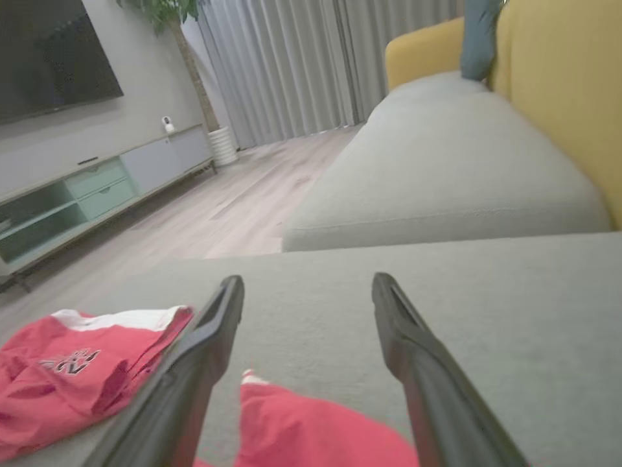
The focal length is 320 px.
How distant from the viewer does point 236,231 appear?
1672mm

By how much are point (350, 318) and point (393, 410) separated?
0.325 feet

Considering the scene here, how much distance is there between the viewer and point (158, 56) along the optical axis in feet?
10.206

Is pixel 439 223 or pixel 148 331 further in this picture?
pixel 439 223

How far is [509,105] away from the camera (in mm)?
1050

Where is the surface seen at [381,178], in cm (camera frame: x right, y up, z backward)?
(14.4, 11.0, -66.7)

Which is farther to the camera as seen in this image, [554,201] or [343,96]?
[343,96]

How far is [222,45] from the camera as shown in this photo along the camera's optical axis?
12.202ft

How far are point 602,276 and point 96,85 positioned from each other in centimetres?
309.0

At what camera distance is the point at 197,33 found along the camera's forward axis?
3.605 m

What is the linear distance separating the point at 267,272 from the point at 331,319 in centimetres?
15.6

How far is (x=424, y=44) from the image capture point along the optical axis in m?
2.428

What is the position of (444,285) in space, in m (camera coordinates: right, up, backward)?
(0.125, -0.049, -0.301)

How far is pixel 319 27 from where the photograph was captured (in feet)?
11.066

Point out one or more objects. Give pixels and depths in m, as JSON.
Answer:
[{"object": "wall-mounted television", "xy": [4, 58], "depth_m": 1.882}, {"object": "low cabinet", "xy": [70, 208], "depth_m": 1.987}]

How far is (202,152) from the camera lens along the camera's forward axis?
10.112ft

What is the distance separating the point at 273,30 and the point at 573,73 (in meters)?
3.515
